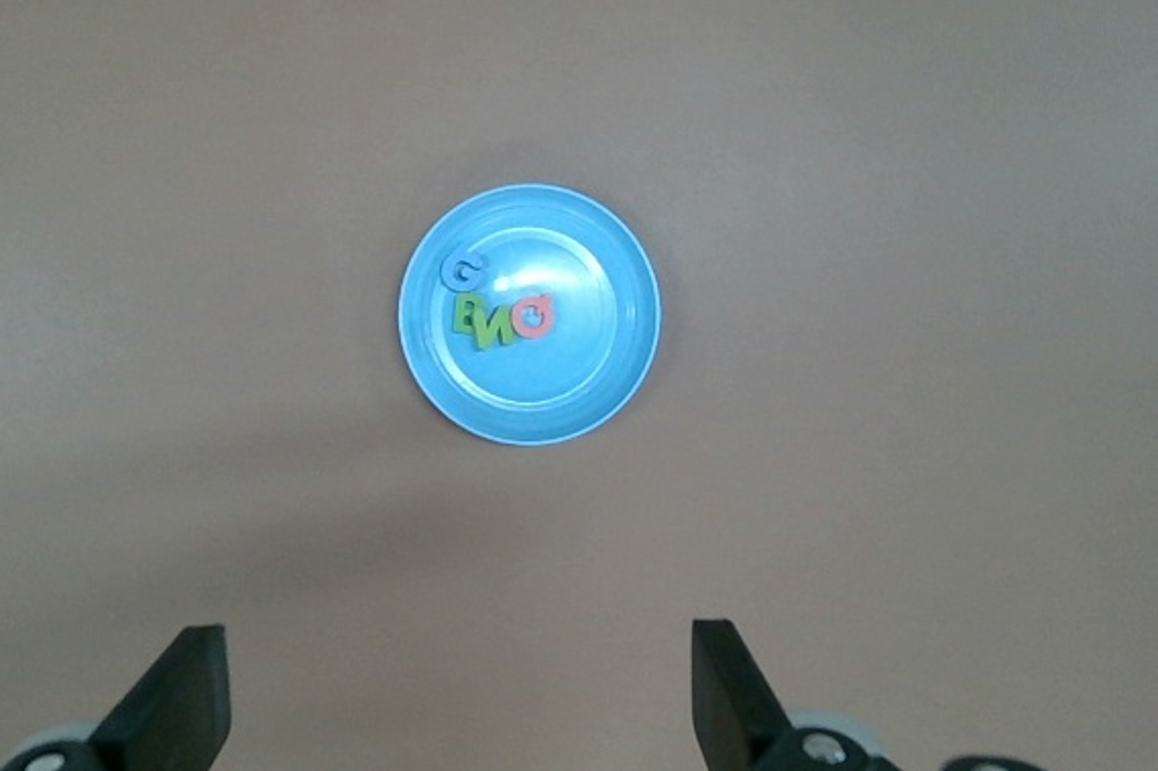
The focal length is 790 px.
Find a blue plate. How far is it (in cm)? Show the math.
Pixel: (528, 300)
Endpoints: (437, 406), (621, 222)
Span in the image = sqrt((621 - 437)^2 + (406 - 222)^2) = 260 px
True span ≈ 19.8 cm
Distance = focal length * true span / span in the image = 790 * 19.8 / 260 = 60.2 cm
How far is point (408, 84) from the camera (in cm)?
61.0
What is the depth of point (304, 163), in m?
0.61
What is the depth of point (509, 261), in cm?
61.3
